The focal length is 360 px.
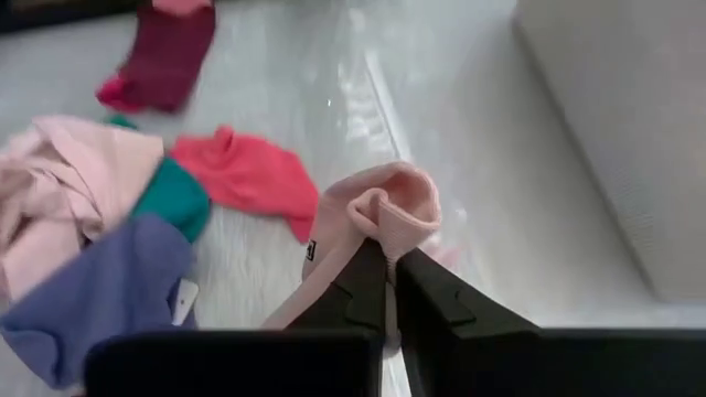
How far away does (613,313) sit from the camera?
301 millimetres

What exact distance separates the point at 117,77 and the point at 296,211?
0.706 ft

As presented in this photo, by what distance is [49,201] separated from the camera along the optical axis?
26.4 centimetres

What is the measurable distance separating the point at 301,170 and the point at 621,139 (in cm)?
26.4

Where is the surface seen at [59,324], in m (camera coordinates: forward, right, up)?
(0.260, -0.216, -0.093)

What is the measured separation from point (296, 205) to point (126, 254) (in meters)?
0.135

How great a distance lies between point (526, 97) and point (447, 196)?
0.453 ft

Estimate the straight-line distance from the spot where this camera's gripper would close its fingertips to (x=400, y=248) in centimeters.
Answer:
1.6

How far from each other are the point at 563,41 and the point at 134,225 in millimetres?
392

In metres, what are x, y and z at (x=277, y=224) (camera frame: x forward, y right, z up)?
(0.317, -0.066, -0.023)

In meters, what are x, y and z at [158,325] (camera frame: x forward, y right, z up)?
(0.272, -0.148, -0.098)

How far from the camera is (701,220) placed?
0.231 m

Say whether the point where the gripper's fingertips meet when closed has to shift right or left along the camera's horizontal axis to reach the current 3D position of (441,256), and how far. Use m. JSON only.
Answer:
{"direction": "right", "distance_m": 0.068}

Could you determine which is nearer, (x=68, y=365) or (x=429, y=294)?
(x=429, y=294)

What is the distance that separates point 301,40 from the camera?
1.249ft

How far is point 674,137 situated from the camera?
0.230 metres

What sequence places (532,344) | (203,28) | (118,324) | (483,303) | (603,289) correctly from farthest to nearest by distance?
1. (203,28)
2. (603,289)
3. (118,324)
4. (483,303)
5. (532,344)

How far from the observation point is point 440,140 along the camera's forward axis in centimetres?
34.4

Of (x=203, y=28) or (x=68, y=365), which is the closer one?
(x=68, y=365)

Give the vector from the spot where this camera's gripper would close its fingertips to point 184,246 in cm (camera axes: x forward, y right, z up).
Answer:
(16.4, -13.9, -1.9)

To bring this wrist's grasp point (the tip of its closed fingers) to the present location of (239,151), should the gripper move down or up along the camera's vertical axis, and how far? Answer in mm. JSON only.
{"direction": "up", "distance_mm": 61}

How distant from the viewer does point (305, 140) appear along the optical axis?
1.128ft

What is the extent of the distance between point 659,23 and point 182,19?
0.405m

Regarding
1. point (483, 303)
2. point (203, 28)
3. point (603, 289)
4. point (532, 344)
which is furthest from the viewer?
point (203, 28)

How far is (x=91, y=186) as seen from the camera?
28.6 cm

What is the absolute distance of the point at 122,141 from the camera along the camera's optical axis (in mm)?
315
